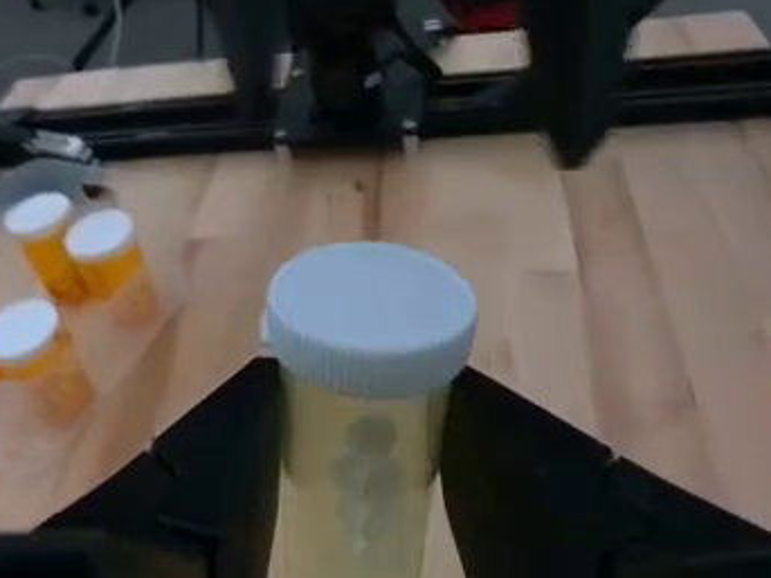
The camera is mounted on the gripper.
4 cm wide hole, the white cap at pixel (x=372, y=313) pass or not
Yep.
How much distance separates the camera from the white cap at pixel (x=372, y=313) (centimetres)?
Roughly 8.8 cm.
